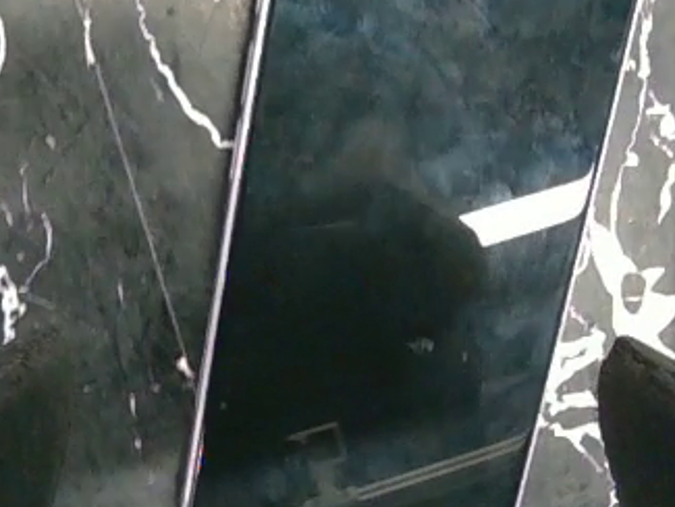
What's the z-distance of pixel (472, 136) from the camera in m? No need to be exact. around 0.18 m
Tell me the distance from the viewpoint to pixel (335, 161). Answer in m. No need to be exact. around 0.17 m
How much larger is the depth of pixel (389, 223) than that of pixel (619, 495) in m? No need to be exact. around 0.04 m
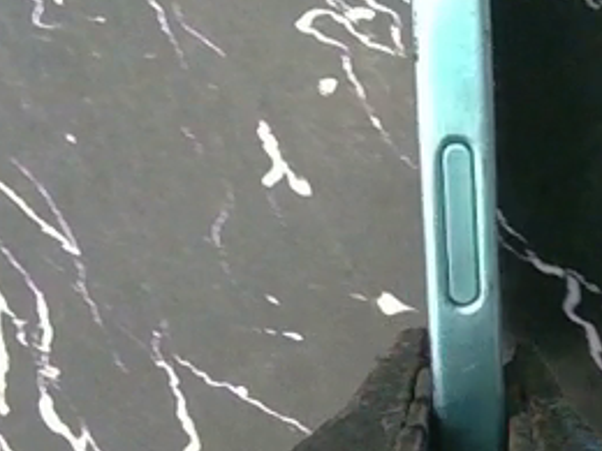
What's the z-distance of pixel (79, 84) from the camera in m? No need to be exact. around 0.22 m
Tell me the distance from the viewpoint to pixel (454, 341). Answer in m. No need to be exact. around 0.12 m
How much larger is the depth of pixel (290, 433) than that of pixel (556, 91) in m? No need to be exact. around 0.05 m
